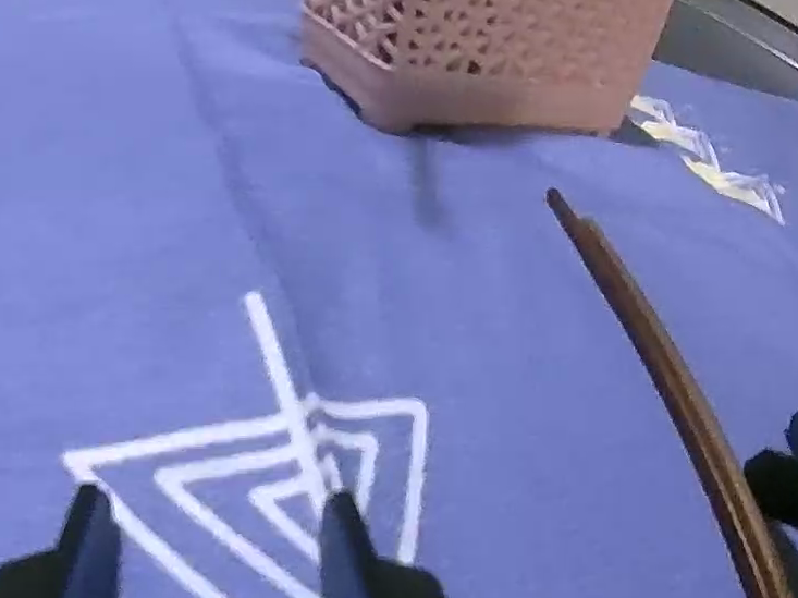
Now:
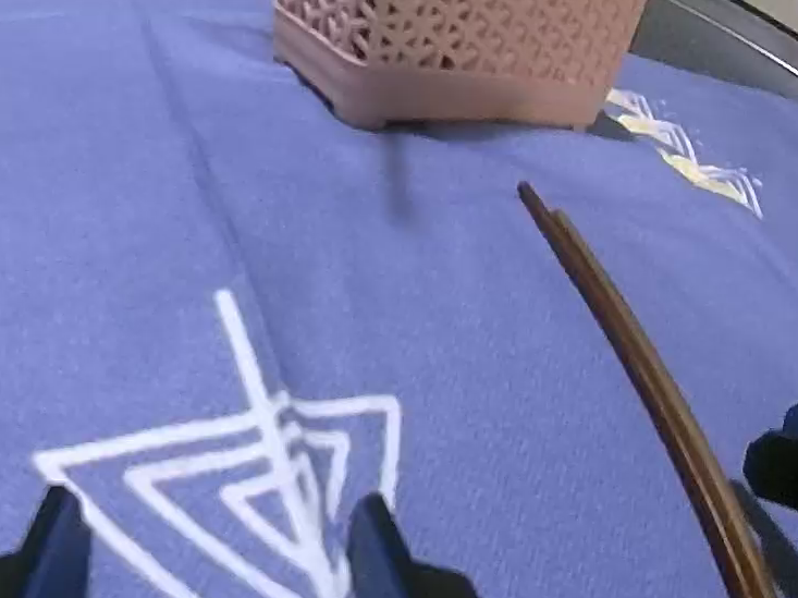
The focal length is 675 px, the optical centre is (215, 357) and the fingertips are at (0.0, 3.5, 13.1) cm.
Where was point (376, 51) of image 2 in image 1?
[403, 55]
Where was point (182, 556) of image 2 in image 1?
[211, 556]
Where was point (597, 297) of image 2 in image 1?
[623, 303]
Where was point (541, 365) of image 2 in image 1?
[569, 370]
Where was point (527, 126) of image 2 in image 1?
[553, 132]
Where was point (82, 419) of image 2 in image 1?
[115, 419]
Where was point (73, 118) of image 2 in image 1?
[106, 119]
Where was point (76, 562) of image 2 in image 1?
[108, 561]
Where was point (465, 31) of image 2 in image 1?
[492, 35]
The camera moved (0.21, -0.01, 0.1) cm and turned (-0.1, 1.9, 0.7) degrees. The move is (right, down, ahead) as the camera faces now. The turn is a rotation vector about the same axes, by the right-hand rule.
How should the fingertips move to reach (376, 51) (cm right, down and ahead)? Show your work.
In image 1: (403, 55)
Lens distortion: too large to triangulate
Depth by eye ~ 22.3 cm
Right of the camera ~ 5.9 cm
Down from the camera ~ -11.1 cm
From the fingertips = (right, down, depth) - fingertips = (5.9, -11.1, 22.3) - (0.0, 3.5, 13.1) = (5.9, -14.6, 9.2) cm
Between the fingers? no
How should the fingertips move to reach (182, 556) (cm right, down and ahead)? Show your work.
In image 1: (211, 556)
Lens distortion: too large to triangulate
Depth by eye ~ 12.5 cm
Right of the camera = (x - centre x) * depth / focal length = (182 - 215) * 12.5 / 675 = -0.6 cm
Down from the camera = (y - centre y) * depth / focal length = (556 - 357) * 12.5 / 675 = 3.7 cm
From the fingertips = (right, down, depth) - fingertips = (-0.6, 3.7, 12.5) - (0.0, 3.5, 13.1) = (-0.6, 0.2, -0.6) cm
Between the fingers? yes
